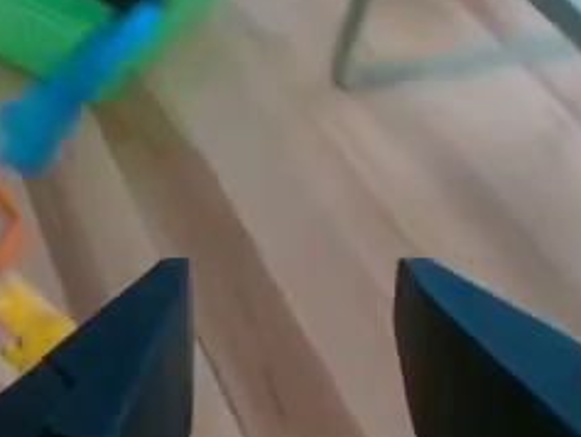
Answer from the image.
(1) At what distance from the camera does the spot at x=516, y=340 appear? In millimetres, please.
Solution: Maybe 82 millimetres.
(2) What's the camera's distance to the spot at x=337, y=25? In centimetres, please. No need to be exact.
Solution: I'd estimate 49 centimetres.
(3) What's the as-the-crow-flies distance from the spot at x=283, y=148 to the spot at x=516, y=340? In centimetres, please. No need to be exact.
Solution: They're about 33 centimetres apart.
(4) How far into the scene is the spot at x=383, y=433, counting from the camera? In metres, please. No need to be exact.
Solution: It's about 0.32 metres away.
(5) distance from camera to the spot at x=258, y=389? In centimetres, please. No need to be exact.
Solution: Estimated at 32 centimetres.
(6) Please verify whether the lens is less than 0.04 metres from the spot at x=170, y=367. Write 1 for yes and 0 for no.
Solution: 0
